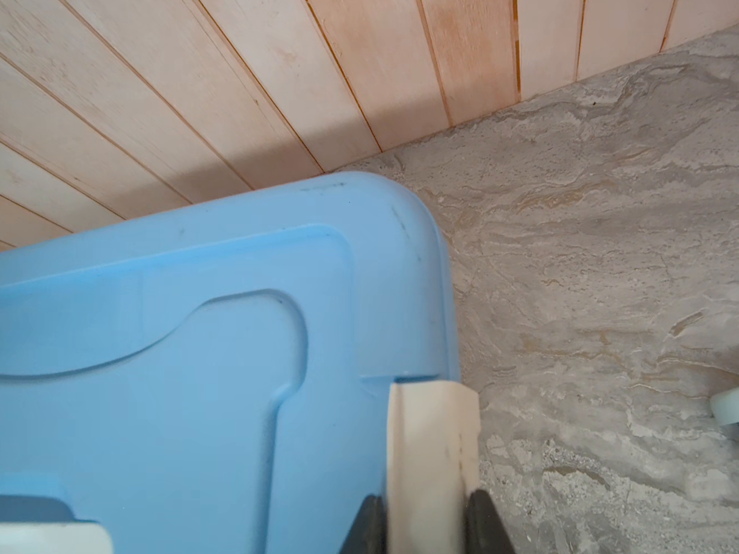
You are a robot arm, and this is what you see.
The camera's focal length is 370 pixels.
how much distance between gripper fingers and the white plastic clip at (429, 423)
I'd put it at 21 millimetres.
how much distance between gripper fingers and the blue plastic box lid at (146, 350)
I'd put it at 116 millimetres.
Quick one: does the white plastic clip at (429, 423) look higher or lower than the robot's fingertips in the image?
The white plastic clip at (429, 423) is higher in the image.
